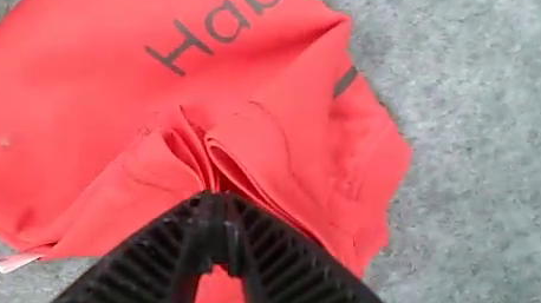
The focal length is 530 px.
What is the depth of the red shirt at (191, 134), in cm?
18.3
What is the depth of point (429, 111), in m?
0.224
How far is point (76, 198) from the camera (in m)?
0.190
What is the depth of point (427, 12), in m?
0.210
